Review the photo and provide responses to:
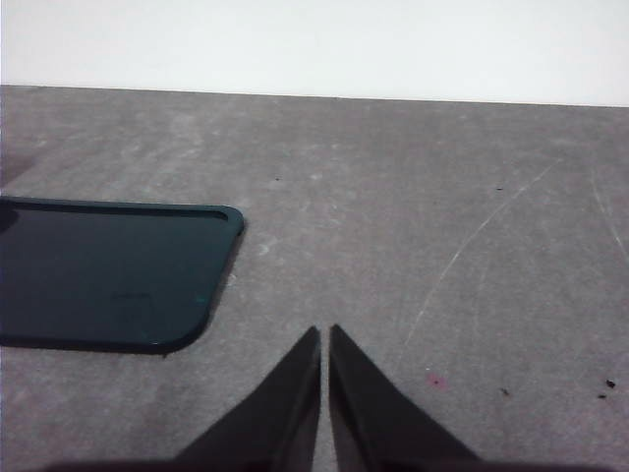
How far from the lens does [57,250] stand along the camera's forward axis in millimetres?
345

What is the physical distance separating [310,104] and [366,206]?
0.999ft

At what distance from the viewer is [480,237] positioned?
1.231 feet

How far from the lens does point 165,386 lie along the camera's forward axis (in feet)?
0.809

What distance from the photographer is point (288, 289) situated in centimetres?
31.6

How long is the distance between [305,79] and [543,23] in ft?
1.120

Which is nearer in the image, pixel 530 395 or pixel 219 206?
pixel 530 395

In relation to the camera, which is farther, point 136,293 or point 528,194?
point 528,194

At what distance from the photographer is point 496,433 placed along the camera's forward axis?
226mm

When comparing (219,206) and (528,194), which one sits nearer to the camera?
(219,206)

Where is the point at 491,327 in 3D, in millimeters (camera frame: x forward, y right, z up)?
(288, 110, -60)

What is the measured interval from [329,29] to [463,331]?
0.506 m

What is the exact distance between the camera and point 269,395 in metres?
0.085

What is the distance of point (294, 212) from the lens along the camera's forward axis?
40.5 centimetres

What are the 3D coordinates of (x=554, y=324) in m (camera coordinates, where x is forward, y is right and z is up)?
(0.291, 0.152, -0.059)

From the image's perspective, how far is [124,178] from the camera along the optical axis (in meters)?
0.454

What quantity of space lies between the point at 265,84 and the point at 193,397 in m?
0.547

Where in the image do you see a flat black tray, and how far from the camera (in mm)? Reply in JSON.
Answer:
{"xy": [99, 269], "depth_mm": 325}
